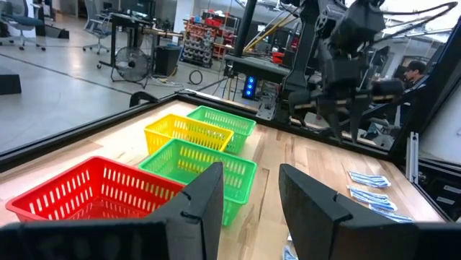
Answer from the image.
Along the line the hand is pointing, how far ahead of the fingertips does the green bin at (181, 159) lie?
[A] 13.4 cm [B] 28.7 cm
B

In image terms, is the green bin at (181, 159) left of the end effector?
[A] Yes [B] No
A

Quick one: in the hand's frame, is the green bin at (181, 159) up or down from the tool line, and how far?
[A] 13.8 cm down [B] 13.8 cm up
A

